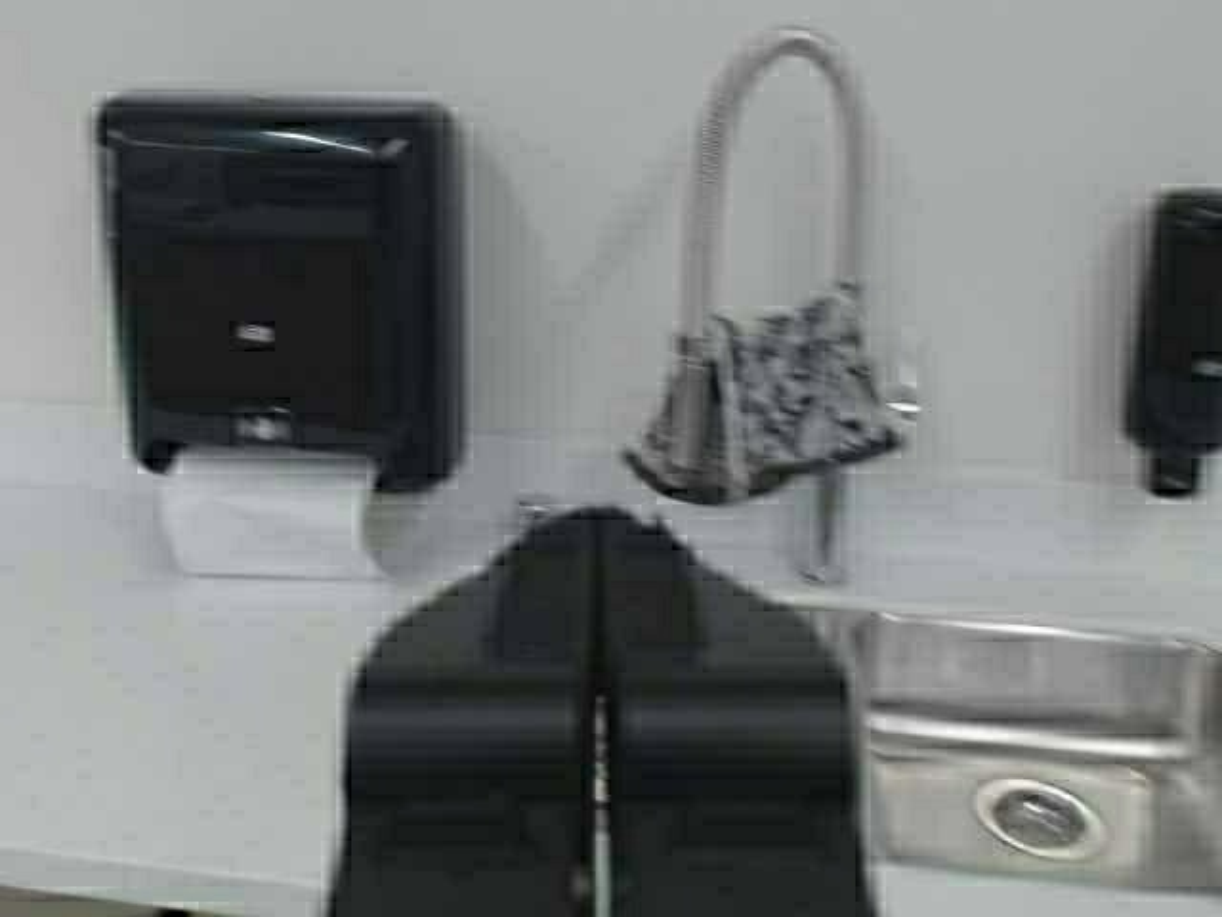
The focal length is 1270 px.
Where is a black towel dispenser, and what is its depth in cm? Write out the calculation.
Pixel: (287, 230)
Opposite edges: (115, 292), (463, 292)
Span in the image = 463 − 115 = 348 px
Actual span ≈ 29.6 cm
Depth = focal length × actual span / span in the image = 1270 × 29.6 / 348 = 108.0 cm
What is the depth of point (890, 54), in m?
1.09
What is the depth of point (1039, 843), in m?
1.07
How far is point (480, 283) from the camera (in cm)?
121.3
